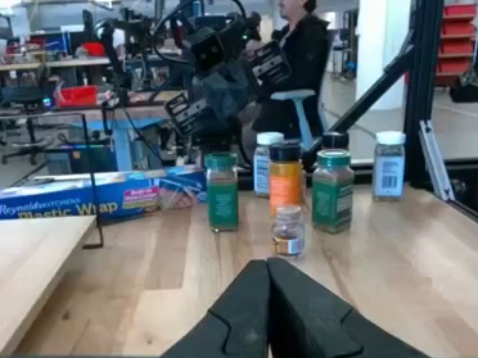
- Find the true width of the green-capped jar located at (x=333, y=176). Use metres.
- 0.054 metres wide.
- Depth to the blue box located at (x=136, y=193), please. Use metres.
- The blue box located at (x=136, y=193) sits about 0.665 metres away.
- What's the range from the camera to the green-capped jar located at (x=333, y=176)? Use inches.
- The camera is 21.9 inches from the green-capped jar located at (x=333, y=176).
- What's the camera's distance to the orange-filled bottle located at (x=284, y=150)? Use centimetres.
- The camera is 59.3 centimetres from the orange-filled bottle located at (x=284, y=150).
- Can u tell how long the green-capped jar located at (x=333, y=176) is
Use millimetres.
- I'd guess 115 millimetres.
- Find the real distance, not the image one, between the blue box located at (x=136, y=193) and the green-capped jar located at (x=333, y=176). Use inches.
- 12.1 inches or so.
